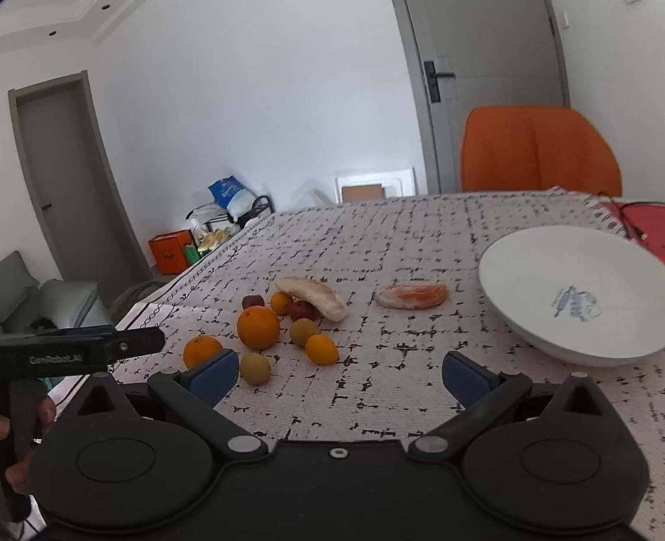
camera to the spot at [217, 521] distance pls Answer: Depth: 3.5 centimeters.
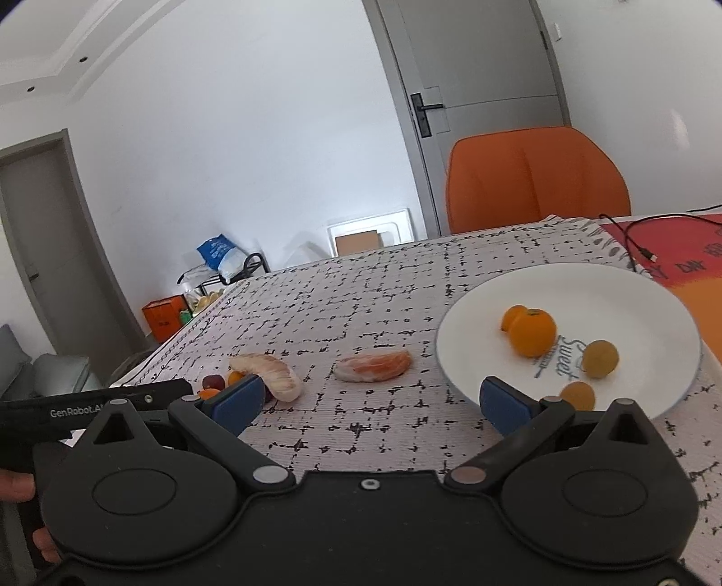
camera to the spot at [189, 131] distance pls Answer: Depth: 172.0 centimeters.
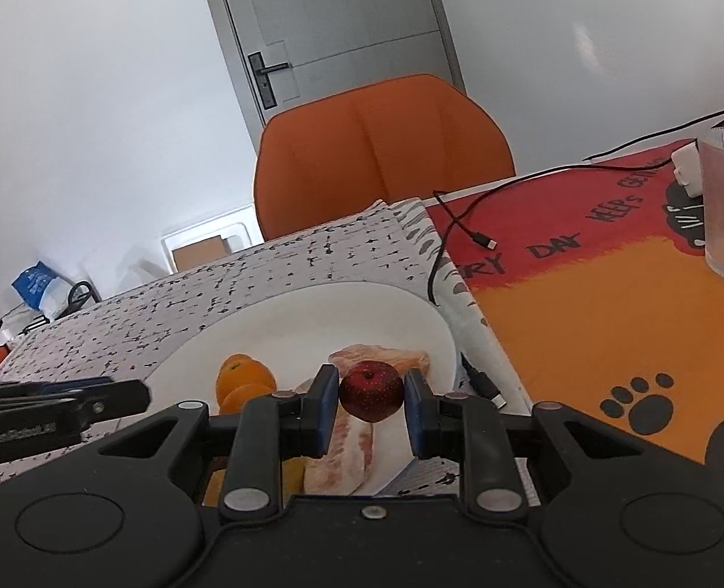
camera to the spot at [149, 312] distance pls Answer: Depth: 46.3 centimeters.
